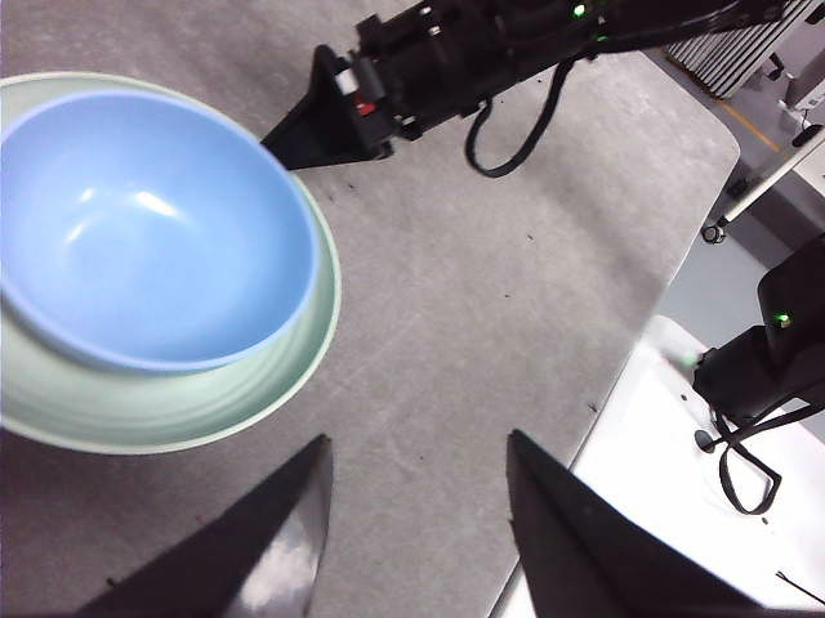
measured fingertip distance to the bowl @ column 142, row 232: 23.1cm
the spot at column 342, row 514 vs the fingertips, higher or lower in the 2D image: lower
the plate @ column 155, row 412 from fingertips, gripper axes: 11.5cm to the left, 5.9cm down and 11.6cm forward
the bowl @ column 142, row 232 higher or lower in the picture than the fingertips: higher
